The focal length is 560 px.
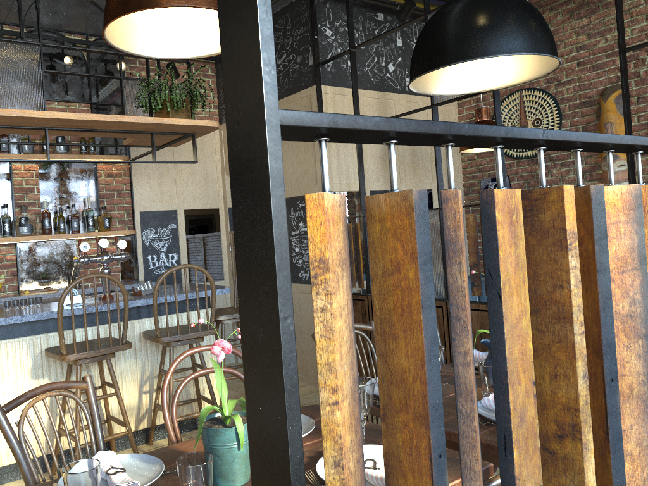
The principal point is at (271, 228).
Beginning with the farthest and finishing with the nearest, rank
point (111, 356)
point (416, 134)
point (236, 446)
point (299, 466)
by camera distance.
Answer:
point (111, 356) → point (236, 446) → point (416, 134) → point (299, 466)

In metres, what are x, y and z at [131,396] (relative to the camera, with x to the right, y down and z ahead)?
(-0.92, 1.10, 3.67)

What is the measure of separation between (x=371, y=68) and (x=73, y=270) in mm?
3225

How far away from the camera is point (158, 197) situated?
5.55m

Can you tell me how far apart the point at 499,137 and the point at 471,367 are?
0.66 ft

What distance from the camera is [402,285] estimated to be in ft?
1.44

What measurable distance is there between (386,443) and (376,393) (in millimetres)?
1589

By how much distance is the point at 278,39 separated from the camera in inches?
196

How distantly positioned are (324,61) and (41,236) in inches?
109

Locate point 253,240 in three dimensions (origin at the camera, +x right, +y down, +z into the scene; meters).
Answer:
(-0.01, 0.01, 0.37)

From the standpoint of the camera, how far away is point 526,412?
0.53 metres

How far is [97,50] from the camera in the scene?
3.81m

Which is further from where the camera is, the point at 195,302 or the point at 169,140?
the point at 169,140

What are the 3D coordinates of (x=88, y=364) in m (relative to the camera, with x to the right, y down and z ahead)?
(-1.15, 0.86, 3.52)

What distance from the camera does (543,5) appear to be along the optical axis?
4751 millimetres

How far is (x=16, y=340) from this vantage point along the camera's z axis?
3.31m

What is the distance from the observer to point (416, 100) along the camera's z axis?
520cm

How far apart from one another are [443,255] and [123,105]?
2.72m

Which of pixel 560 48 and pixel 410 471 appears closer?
pixel 410 471

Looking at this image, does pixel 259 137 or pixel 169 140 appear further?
pixel 169 140

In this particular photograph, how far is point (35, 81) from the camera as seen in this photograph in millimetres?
3597

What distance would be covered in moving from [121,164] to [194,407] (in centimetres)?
253

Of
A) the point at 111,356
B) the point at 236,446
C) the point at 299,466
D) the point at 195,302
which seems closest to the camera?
the point at 299,466
